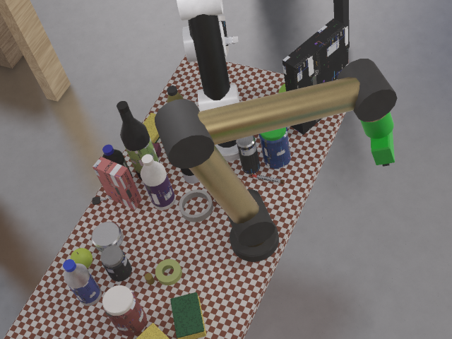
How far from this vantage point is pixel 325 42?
186.7cm

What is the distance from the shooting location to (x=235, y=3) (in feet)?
11.690

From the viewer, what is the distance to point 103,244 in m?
1.889

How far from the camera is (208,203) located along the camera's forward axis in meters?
1.929

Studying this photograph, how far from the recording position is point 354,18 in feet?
11.016

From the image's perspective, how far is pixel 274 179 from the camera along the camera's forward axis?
6.425 ft

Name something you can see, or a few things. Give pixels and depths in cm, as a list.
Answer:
- bottle (135, 138): 188.3 cm

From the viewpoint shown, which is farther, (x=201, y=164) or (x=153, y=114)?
(x=153, y=114)

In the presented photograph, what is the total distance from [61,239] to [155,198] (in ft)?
3.514

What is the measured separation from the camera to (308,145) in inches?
79.68

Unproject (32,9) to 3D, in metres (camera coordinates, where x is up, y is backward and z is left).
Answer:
(0.699, -3.004, 0.844)

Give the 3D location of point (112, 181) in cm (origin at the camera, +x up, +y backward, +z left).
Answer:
(-3.2, -190.0, 31.3)

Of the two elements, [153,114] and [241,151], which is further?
[153,114]

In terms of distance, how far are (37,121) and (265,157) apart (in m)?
1.670

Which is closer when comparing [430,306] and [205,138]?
[205,138]

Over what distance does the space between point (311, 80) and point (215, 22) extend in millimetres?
324

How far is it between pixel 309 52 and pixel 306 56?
0.016m

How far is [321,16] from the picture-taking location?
3403 millimetres
